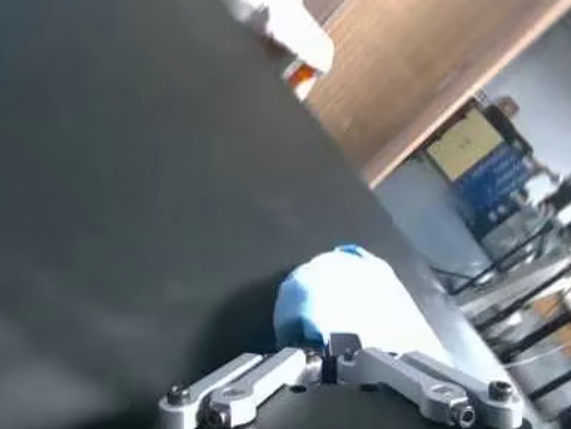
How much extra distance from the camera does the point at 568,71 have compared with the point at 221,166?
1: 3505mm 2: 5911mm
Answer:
2: 5911mm
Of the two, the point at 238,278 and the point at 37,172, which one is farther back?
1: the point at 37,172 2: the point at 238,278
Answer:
2: the point at 238,278
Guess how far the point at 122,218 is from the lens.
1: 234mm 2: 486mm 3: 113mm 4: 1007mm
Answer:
1: 234mm
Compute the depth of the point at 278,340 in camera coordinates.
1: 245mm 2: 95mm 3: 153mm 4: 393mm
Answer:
1: 245mm
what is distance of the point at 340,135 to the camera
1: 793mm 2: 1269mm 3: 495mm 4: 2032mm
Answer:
4: 2032mm
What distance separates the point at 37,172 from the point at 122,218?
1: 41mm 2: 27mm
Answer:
1: 41mm
